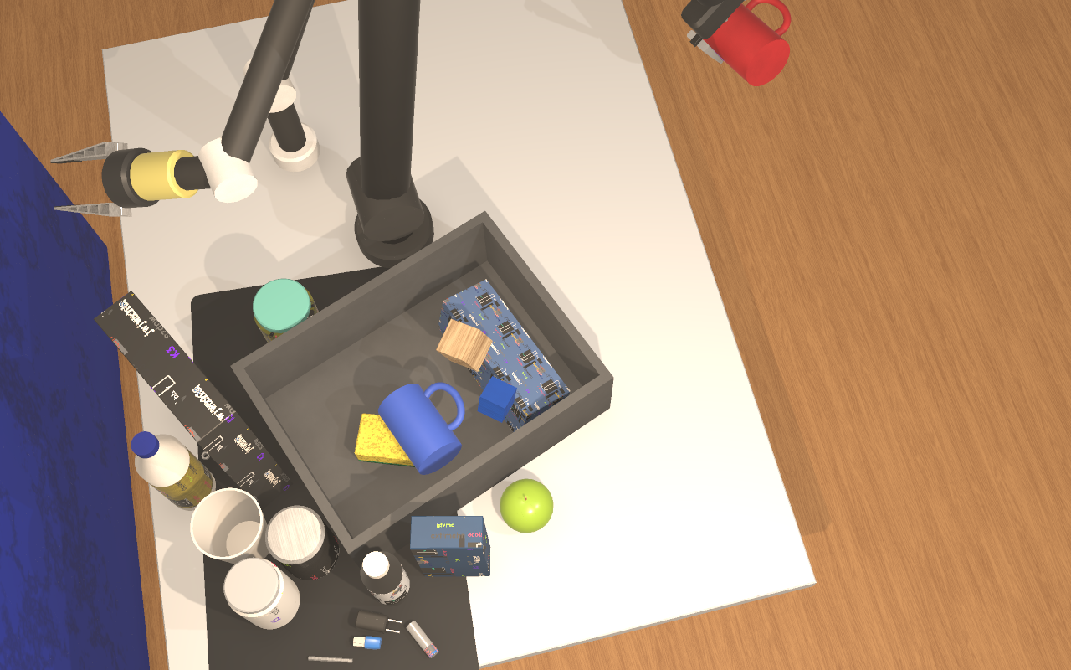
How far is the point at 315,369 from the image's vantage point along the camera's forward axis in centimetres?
160.5

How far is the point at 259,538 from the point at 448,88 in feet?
2.529

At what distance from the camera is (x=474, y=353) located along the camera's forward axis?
1.480 m

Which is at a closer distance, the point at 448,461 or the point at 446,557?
the point at 446,557

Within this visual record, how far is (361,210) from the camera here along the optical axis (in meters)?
1.551

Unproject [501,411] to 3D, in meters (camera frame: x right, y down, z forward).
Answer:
(-0.043, 0.098, 1.458)

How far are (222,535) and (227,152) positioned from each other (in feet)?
1.642

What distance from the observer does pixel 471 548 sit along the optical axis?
1.334 meters

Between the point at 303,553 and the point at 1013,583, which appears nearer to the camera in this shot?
the point at 303,553

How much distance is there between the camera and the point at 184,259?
1.681 meters

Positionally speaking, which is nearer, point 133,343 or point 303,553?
point 133,343

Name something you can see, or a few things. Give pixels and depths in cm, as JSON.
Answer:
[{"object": "jar", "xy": [261, 593], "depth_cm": 136.6}, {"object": "battery", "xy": [422, 639], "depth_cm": 144.6}]

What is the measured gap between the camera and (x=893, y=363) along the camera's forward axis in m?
2.250

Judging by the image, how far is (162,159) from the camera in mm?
1436

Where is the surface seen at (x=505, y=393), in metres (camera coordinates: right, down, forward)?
(-0.038, 0.075, 1.462)

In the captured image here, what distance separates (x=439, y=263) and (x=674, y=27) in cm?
124.5

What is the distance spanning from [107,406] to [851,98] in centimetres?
167.3

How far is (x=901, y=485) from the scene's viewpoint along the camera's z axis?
2.154m
